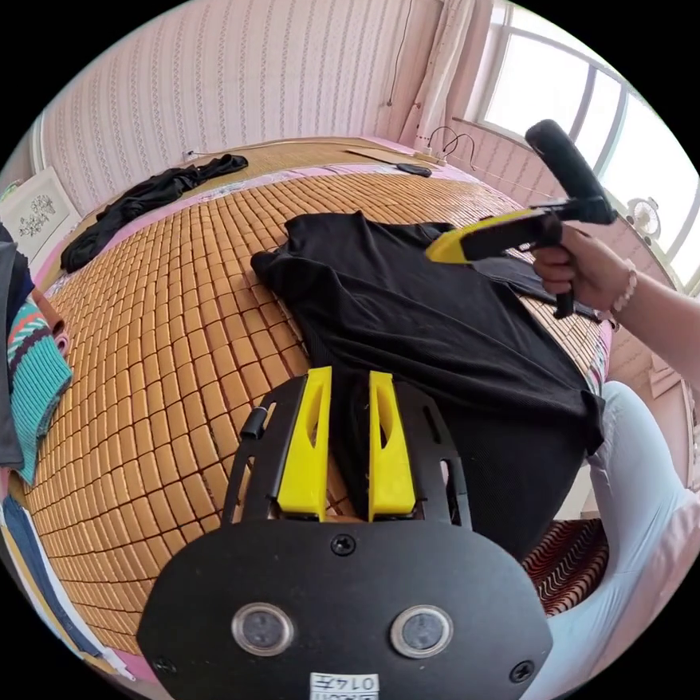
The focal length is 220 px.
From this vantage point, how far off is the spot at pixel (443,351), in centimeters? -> About 25.8cm
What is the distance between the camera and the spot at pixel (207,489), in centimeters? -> About 15.6cm
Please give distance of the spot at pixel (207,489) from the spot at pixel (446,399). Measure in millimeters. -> About 255mm
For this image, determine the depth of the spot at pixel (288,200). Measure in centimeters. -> About 47.3cm
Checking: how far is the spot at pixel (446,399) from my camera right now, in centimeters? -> About 22.3cm
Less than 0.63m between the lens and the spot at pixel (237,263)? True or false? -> True
